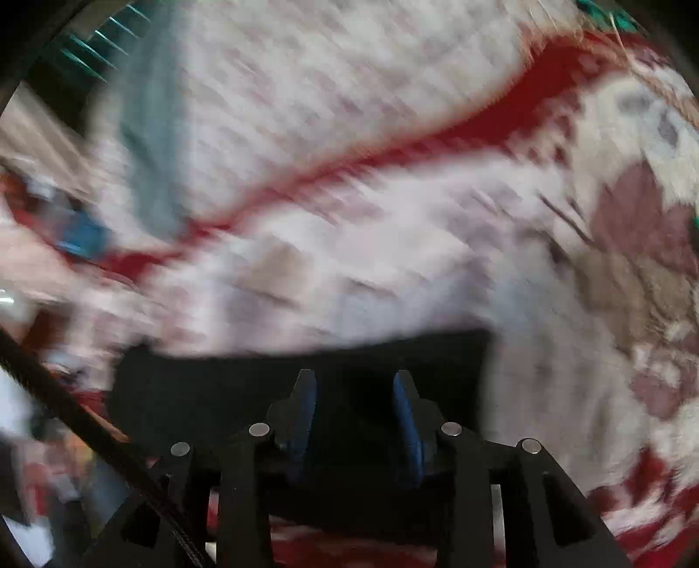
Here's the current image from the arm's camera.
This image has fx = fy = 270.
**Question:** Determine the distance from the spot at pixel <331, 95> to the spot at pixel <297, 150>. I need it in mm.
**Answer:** 109 millimetres or so.

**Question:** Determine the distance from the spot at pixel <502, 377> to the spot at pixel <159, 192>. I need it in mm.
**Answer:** 721 millimetres or so.

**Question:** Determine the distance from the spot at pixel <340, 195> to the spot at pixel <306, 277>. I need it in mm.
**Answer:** 118 millimetres or so.

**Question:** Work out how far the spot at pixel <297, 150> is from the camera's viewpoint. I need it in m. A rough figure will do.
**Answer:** Maybe 0.38 metres.

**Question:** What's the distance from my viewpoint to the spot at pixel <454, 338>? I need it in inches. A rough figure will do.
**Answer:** 6 inches, roughly.

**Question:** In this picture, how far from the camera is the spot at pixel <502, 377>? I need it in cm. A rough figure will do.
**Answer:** 13 centimetres from the camera.

